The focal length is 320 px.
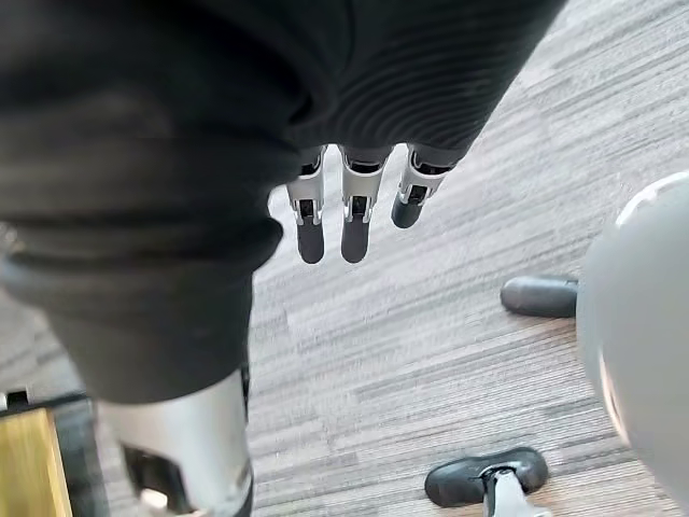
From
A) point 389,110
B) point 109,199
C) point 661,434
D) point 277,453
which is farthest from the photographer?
point 277,453

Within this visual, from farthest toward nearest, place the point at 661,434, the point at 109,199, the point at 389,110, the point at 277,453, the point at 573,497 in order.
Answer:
1. the point at 277,453
2. the point at 573,497
3. the point at 661,434
4. the point at 389,110
5. the point at 109,199

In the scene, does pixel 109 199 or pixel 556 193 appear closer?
pixel 109 199

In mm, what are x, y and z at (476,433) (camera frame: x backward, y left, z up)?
(-511, -222, -258)

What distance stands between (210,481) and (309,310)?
58.4 centimetres

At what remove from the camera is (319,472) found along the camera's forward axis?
60.9 cm

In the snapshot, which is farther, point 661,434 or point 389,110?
point 661,434

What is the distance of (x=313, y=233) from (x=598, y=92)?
0.58 m

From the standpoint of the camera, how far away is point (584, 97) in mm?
496

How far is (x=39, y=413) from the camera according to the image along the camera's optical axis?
0.70 meters

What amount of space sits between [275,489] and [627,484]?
580 millimetres

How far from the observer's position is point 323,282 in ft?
2.09

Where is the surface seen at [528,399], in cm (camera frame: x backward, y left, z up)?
(-48.9, -29.0, -19.5)

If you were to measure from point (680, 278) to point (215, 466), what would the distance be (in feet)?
0.77

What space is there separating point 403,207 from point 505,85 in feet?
0.29

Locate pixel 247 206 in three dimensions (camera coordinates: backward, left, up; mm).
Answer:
(-52, 14, 10)

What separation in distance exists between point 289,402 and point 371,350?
0.21 m

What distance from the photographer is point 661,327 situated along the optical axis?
177 mm

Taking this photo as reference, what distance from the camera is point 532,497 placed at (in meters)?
0.48

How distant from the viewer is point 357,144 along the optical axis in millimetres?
72

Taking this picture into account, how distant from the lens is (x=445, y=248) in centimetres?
55.4

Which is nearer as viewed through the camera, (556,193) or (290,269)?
(556,193)

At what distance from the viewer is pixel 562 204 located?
1.617ft
